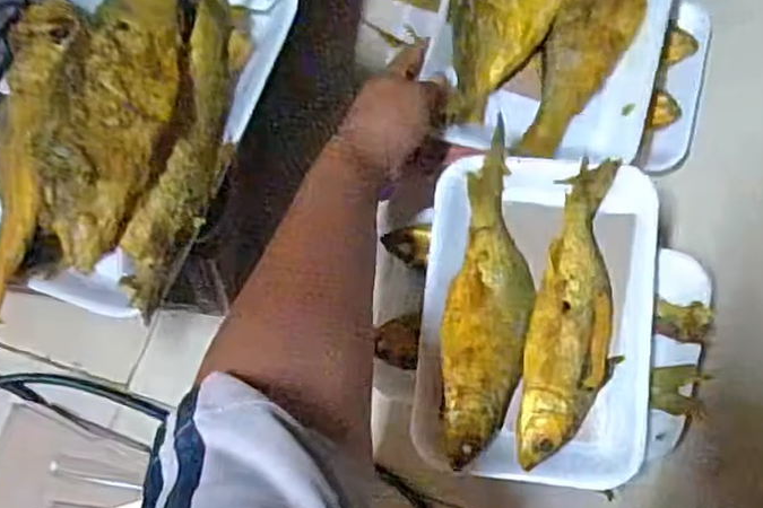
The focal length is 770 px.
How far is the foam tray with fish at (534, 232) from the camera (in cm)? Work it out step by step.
Opposite edges: (534, 159), (536, 485)
Actual size: about 19.1 cm
Size in pixels = sqrt((536 - 534)^2 + (485 - 159)^2) = 326 px
Depth = focal length * actual size / size in pixels = 770 * 19.1 / 326 = 45.1 cm
